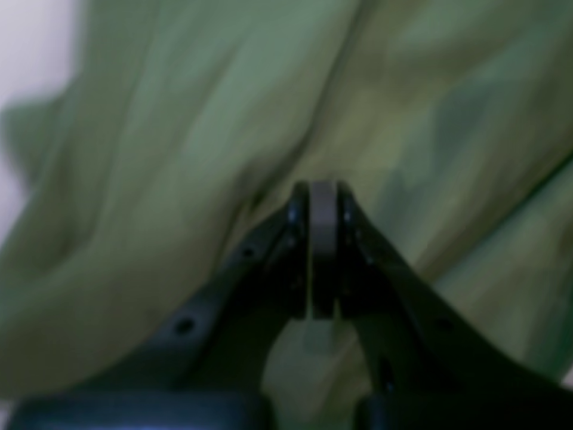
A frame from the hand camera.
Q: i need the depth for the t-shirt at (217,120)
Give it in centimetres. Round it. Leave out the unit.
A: 12
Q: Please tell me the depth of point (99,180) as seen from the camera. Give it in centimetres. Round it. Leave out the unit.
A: 13
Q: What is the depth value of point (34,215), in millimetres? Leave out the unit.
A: 134
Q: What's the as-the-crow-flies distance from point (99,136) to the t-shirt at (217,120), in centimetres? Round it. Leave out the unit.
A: 4
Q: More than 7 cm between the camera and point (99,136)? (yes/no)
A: Yes.
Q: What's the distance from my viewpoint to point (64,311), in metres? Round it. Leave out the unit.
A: 0.14
